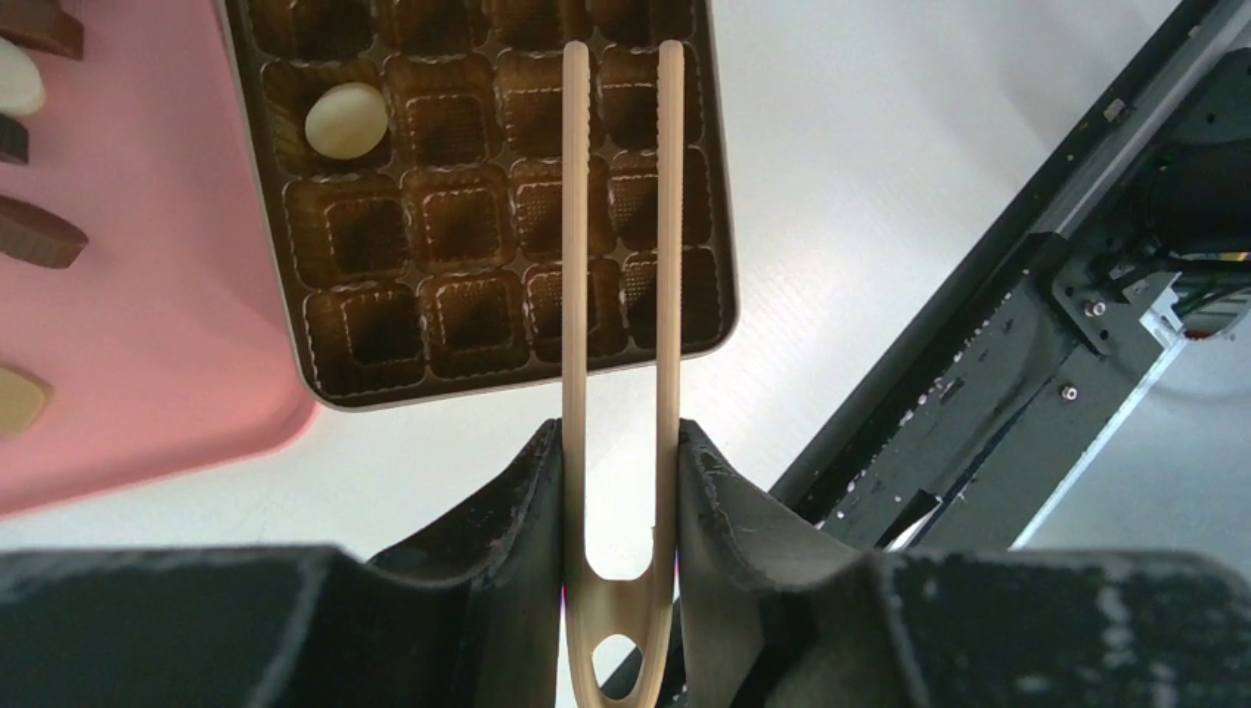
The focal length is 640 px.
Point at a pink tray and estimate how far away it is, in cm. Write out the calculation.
Location: (149, 328)
Endpoints: (63, 61), (161, 474)
Apparent size = √((161 - 63)² + (474 - 61)²) = 424 px
Physical size ≈ 17.6 cm
Distance from the camera = focal length · physical size / apparent size = 640 · 17.6 / 424 = 26.6 cm
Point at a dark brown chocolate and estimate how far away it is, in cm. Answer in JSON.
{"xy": [40, 239], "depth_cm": 24.4}
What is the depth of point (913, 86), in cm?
34.6
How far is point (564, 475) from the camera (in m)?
0.12
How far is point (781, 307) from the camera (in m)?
0.34
